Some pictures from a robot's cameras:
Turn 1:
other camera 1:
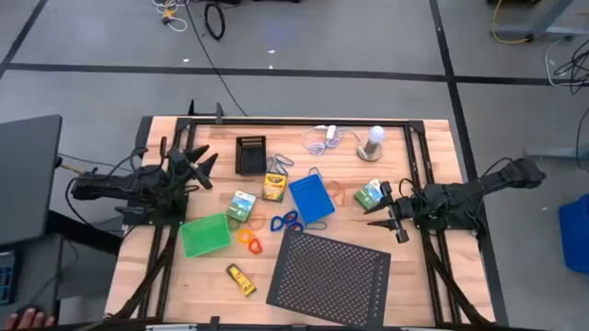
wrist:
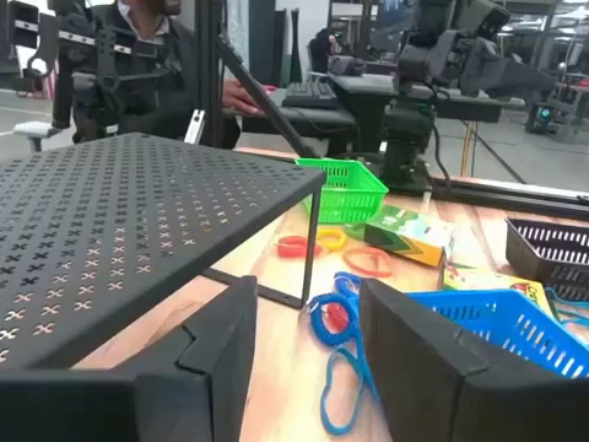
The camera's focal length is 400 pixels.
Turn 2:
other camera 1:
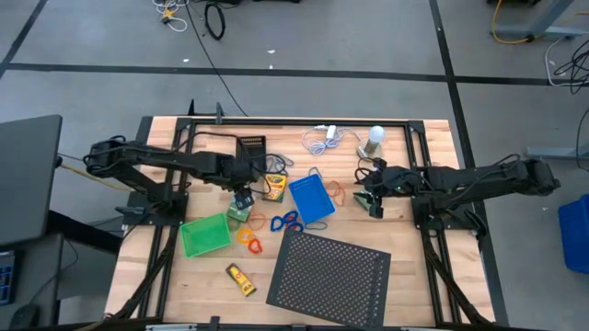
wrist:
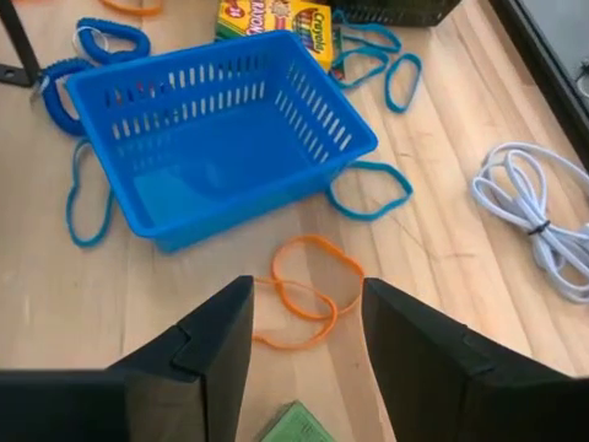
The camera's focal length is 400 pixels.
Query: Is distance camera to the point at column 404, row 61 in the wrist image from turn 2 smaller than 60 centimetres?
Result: yes
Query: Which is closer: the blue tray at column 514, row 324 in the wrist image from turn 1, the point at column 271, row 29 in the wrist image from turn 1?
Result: It's the blue tray at column 514, row 324 in the wrist image from turn 1.
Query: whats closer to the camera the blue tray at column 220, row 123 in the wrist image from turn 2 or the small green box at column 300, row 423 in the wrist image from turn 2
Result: The small green box is the nearer one.
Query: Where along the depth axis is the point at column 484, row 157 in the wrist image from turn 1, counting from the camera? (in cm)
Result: About 410.3 centimetres.
